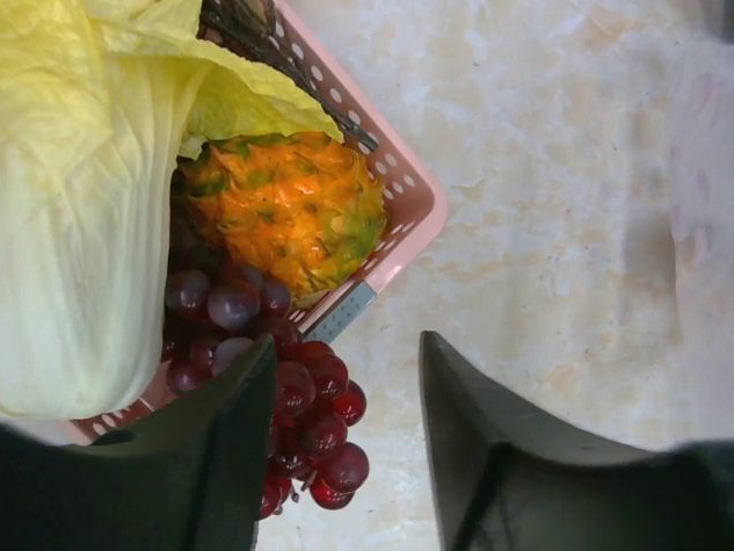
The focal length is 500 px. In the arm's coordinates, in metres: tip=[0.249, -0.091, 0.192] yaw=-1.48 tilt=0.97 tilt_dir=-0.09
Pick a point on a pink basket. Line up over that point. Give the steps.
Pink basket: pixel (415, 196)
Spot straight below the gripper: (312, 336)
Gap right in the picture ≈ 0.065 m
Gap up in the picture ≈ 0.074 m
Picture right, in the arm's axes = (cos(yaw), sin(yaw)) = (cos(-1.48), sin(-1.48)) = (0.091, -0.996)
Picture up, in the arm's axes = (-sin(yaw), cos(yaw)) = (0.996, 0.091)
Move = gap right × picture right + gap up × picture up = 0.065 × (0.091, -0.996) + 0.074 × (0.996, 0.091) = (0.080, -0.058) m
Goal = tip + move = (0.249, -0.091) + (0.080, -0.058) = (0.329, -0.149) m
Length of the move = √(0.080² + (-0.058)²) = 0.099 m
Already lined up (within 0.02 m)? 0.099 ≥ 0.02, so no
